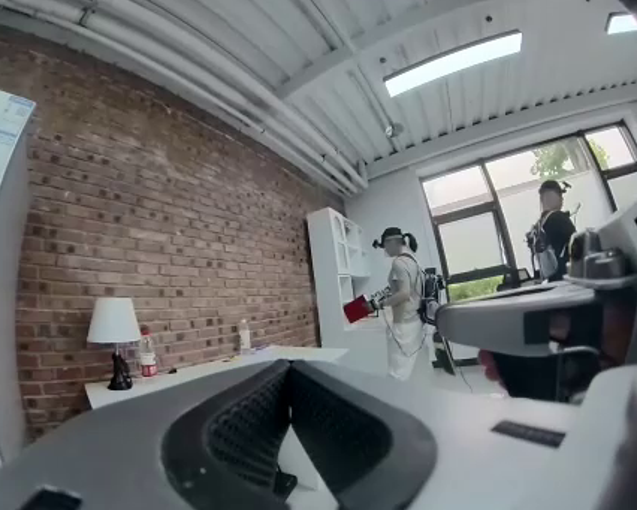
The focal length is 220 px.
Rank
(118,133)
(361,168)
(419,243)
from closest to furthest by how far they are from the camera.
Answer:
(118,133)
(419,243)
(361,168)

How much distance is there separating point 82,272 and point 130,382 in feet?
1.65

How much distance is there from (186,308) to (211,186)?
31.80 inches

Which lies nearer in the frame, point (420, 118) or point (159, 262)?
point (159, 262)

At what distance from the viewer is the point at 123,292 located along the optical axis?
0.78m

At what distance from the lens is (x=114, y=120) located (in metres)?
0.80

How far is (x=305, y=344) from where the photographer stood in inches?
74.20

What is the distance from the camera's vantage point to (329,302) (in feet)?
6.53

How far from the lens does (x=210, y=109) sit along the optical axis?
1.42 meters

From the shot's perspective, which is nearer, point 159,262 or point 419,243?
point 159,262

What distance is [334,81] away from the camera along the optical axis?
1.75 metres

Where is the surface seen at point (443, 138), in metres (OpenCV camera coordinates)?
(1.669, -1.492, 2.648)

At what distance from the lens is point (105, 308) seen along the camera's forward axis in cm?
57.9

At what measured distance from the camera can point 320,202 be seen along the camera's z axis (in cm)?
268.2

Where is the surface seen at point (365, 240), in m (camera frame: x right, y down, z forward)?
(0.634, -0.199, 3.047)

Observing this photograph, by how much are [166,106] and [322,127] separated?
163.6 centimetres

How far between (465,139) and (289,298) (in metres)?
2.85
